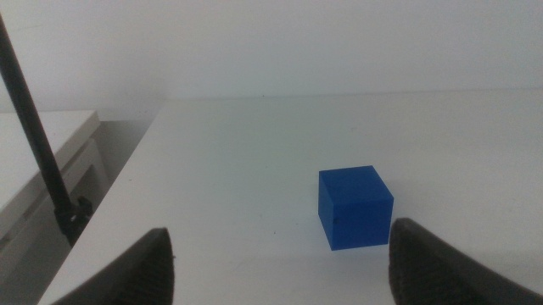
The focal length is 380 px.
Q1. Is less or more of the blue cube at (355, 196) found on the photo's right half than on its left half?
A1. more

Q2. As a diptych made by cutting this image in two, which panel omits the blue cube at (355, 196), right or left?
A2. left

